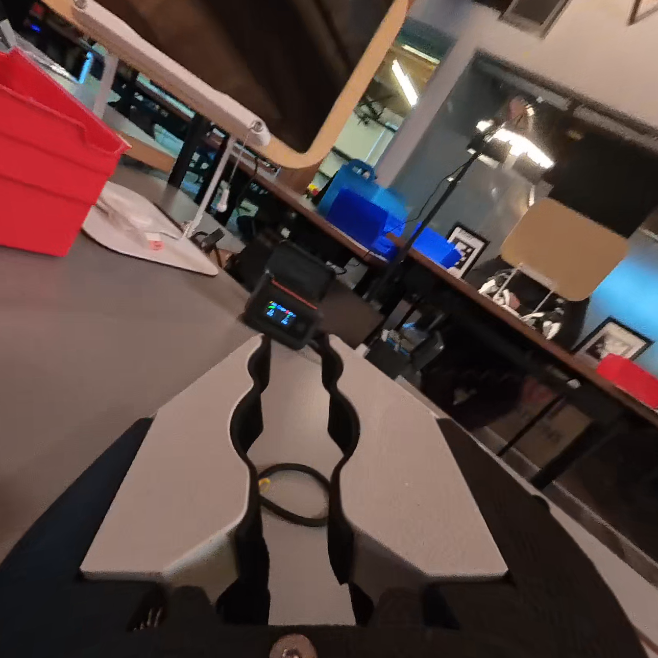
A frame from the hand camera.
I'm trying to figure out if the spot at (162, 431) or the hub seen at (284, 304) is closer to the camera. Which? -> spot at (162, 431)
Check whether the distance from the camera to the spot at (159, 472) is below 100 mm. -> yes
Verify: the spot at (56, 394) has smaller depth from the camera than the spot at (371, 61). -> yes
